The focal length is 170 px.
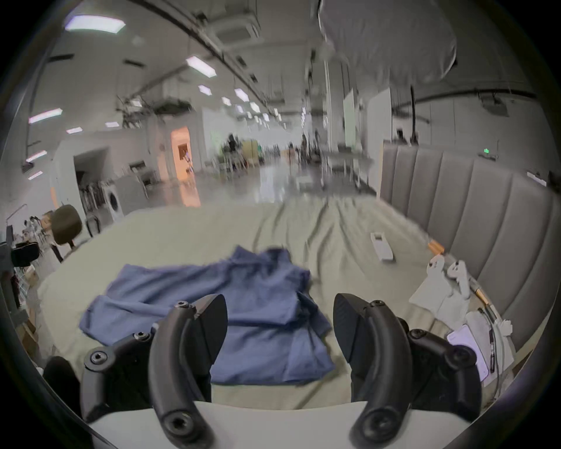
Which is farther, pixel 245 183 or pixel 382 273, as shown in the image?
pixel 245 183

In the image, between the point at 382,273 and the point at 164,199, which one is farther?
the point at 164,199

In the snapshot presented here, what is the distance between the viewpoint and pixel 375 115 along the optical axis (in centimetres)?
224.8

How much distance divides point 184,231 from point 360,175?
3870mm

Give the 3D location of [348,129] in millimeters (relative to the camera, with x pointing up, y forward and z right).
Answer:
(2370, 3452, 1689)

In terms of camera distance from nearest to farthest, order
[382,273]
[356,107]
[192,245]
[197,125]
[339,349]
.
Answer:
[339,349], [382,273], [192,245], [356,107], [197,125]

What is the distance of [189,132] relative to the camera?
5893mm

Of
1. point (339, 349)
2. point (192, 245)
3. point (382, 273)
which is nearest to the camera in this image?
point (339, 349)

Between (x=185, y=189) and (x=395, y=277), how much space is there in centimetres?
544.0

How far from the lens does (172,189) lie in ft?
15.728

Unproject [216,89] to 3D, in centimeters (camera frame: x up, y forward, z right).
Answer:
(604.6, 543.2, -288.9)

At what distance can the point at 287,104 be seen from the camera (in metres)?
6.317

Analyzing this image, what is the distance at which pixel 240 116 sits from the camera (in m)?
6.442

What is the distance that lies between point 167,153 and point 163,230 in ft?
26.114

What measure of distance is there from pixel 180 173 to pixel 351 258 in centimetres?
815.9

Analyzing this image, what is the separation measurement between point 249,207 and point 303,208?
30.2cm

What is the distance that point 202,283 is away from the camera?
0.392 metres

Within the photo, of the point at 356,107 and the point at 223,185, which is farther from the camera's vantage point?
the point at 223,185

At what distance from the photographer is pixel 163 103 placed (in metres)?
4.241

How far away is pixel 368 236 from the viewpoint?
0.563m

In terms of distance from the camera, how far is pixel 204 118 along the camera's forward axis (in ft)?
18.997

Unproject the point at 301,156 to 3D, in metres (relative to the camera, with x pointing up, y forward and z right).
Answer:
(3.091, 7.122, 0.934)

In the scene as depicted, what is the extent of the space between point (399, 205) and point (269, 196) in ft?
8.471
